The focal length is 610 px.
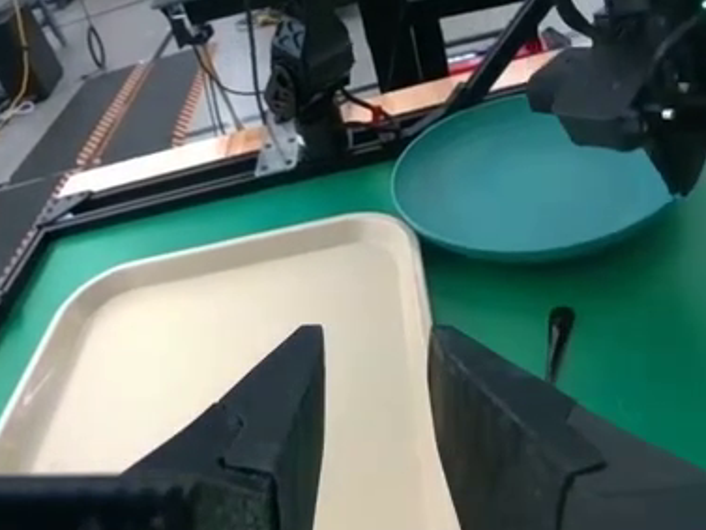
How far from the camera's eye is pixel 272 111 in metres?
0.663

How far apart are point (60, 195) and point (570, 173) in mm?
662

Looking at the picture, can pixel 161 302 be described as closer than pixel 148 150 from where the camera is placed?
Yes

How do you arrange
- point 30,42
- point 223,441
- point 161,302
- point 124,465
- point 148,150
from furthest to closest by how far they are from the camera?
point 30,42, point 148,150, point 161,302, point 124,465, point 223,441

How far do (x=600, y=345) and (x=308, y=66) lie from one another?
0.371 m

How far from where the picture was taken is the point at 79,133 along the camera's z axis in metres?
3.366

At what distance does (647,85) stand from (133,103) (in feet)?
11.809

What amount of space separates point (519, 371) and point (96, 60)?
4.945 meters

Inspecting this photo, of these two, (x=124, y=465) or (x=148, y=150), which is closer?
(x=124, y=465)

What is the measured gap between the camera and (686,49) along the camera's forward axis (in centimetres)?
35.1

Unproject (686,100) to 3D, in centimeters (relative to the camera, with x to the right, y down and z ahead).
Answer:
(19.7, -9.8, 36.4)

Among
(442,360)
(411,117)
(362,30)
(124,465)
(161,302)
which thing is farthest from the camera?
(362,30)

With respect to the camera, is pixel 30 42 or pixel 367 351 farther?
pixel 30 42

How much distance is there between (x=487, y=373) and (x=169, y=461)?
0.045m

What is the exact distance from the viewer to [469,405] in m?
0.085

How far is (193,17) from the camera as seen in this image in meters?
1.026

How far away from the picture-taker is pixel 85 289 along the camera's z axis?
0.613 m

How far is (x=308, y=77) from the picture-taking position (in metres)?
0.607

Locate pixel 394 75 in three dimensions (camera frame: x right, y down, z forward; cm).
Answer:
(7.4, -34.4, 109.4)

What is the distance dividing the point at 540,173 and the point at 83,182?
0.618 m

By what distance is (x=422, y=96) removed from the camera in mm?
793

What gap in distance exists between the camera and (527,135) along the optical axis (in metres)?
0.671

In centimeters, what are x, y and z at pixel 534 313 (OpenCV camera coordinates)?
(14.1, 3.8, 48.1)
